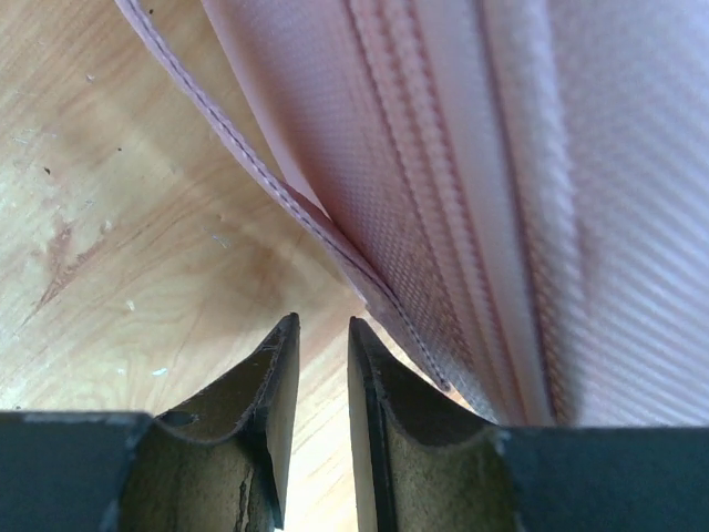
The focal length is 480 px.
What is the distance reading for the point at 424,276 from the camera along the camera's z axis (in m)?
0.109

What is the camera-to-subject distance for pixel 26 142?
10.7 cm

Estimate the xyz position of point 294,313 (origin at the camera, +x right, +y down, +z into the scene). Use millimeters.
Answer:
(-19, 15, 147)

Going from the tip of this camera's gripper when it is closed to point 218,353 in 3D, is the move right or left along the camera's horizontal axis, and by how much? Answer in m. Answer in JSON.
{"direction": "left", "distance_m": 0.033}

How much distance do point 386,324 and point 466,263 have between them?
5.7 cm

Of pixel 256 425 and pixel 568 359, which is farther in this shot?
pixel 568 359

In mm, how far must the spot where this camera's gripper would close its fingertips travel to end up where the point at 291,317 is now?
14

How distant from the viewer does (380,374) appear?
97 millimetres

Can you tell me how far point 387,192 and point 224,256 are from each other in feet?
0.192

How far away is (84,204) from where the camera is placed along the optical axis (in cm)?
11.7

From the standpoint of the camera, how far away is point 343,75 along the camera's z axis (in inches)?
3.57

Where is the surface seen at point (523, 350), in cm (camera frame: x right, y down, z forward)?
(3.3, 1.7, 9.5)

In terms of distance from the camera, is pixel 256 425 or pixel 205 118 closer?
pixel 256 425

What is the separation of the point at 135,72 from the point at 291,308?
3.16 inches

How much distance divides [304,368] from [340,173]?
0.079 m

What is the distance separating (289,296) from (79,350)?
63 millimetres

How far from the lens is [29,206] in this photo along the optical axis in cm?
11.2

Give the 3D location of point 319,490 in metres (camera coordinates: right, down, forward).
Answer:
(-0.014, 0.091, 0.193)

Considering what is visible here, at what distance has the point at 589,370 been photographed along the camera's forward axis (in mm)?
90

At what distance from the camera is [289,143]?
12.3 centimetres

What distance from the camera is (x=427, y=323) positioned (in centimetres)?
12.1

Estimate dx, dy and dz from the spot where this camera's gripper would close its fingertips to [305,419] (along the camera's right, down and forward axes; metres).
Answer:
(-0.008, 0.038, 0.026)

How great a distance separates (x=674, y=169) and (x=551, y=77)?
24mm

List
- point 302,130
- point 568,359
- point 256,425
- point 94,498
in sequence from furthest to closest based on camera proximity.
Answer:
point 302,130 > point 568,359 > point 256,425 > point 94,498

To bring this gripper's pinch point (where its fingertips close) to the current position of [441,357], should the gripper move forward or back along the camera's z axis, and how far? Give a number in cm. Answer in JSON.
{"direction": "back", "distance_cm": 2.5}

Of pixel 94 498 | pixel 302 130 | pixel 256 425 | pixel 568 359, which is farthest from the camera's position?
pixel 302 130

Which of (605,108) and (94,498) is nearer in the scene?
(94,498)
